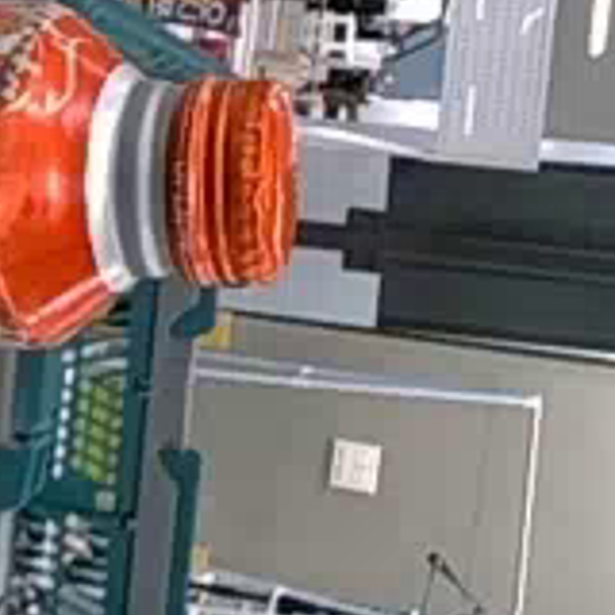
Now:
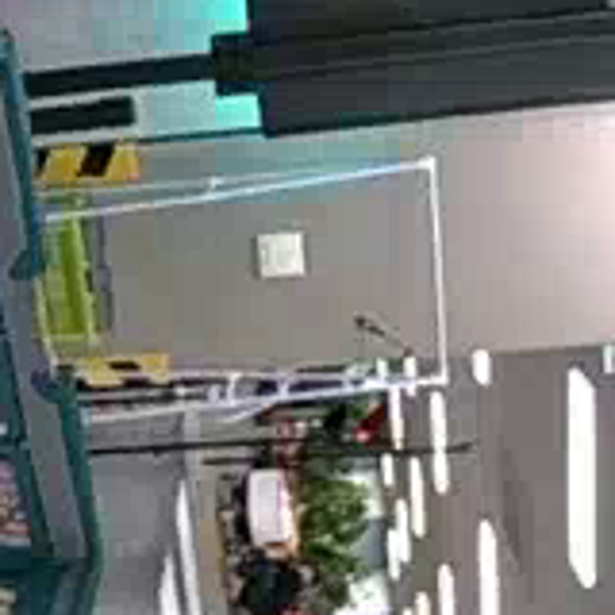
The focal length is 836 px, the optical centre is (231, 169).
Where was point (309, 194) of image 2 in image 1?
[401, 405]
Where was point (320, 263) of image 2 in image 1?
[394, 485]
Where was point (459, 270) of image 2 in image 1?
[548, 533]
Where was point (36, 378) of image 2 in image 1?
[165, 450]
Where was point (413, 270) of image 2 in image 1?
[497, 520]
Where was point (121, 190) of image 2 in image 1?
[212, 356]
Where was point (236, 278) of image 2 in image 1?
[302, 481]
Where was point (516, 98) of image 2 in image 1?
out of view
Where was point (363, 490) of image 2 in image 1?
out of view
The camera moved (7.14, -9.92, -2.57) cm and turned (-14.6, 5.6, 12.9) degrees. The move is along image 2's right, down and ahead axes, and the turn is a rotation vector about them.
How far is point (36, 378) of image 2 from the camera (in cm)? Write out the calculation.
In image 1: (165, 450)
Lens distortion: small
With the camera's turn undone = (165, 450) rotated by (14.6, -5.6, -12.9) degrees = (126, 246)
Parallax in y = 246 - 378 = -132 px
Pixels from centre = 246 - 169 = 77 px
Depth = (focal length * move down - pixels from centre * move ahead) / parallax = (836 * (-9.92) - 77 * (-2.57)) / (-132) = (-8293.12 - (-197.89)) / (-132) = -8095.23 / (-132) = 61.3 cm
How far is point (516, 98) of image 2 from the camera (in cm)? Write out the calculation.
In image 1: out of view, so can't triangulate
Estimated depth ≈ 158.7 cm
